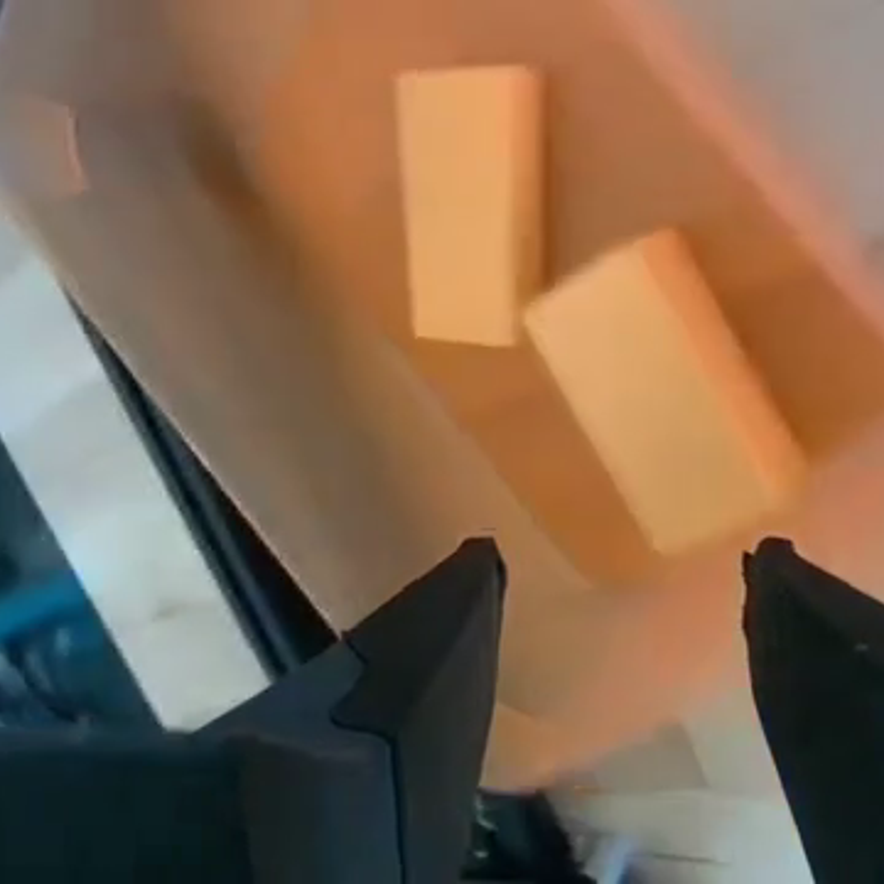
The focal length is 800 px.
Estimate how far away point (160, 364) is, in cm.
17.9
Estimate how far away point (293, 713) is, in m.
0.062
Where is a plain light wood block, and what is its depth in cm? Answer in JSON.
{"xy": [467, 106], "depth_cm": 17.0}
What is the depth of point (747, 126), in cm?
16.4
